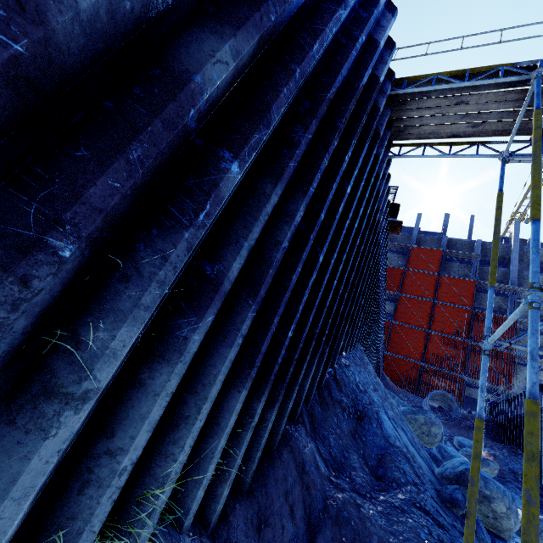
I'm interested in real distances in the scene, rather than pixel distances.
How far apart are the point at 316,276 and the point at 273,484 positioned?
2.61 meters

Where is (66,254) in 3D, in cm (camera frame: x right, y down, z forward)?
(-79, -6, 105)

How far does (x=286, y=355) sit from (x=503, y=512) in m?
4.86

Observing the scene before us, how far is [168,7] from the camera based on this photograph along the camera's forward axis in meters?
1.35

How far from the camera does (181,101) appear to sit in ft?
4.44

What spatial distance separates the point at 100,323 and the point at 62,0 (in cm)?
121

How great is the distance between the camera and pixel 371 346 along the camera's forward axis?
37.4 feet

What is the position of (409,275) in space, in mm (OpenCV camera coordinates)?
(18361, 508, 36156)

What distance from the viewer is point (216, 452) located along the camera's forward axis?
228cm

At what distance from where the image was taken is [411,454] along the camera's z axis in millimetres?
5066

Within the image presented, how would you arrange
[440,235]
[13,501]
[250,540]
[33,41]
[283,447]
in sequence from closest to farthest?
[33,41] < [13,501] < [250,540] < [283,447] < [440,235]

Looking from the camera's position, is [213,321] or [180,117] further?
[213,321]

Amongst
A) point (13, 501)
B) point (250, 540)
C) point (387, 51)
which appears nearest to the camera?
point (13, 501)

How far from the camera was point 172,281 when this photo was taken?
5.09 feet

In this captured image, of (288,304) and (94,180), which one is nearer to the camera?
(94,180)

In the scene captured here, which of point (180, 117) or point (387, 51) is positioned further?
point (387, 51)

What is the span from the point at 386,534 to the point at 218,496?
216cm

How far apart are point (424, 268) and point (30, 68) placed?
4092 centimetres

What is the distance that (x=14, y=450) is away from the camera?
1065mm

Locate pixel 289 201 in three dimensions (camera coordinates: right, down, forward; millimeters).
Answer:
(185, -710, 2756)

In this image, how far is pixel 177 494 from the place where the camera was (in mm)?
2098

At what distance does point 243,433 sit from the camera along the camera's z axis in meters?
2.72

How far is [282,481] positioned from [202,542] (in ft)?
4.06
